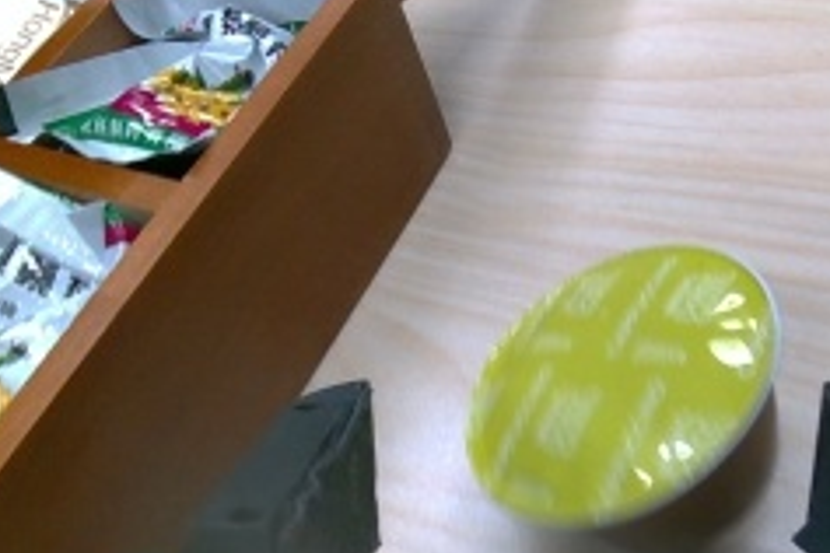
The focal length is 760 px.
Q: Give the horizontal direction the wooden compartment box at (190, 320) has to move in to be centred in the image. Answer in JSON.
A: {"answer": "right"}
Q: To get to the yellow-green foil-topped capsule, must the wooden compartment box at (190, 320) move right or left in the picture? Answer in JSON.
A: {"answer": "right"}
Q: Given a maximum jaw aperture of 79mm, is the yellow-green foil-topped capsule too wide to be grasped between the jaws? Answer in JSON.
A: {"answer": false}
